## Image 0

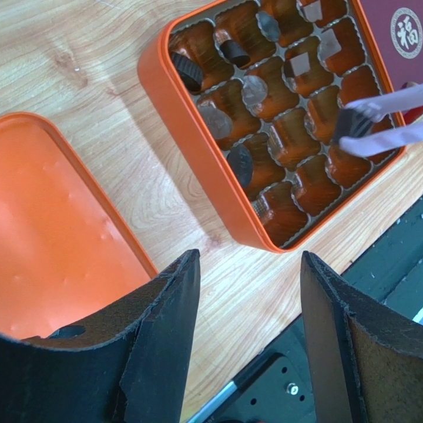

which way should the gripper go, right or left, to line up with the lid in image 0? left
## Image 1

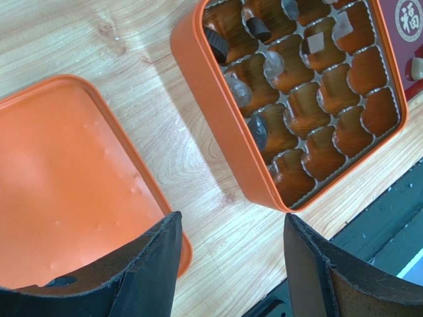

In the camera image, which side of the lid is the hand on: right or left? right
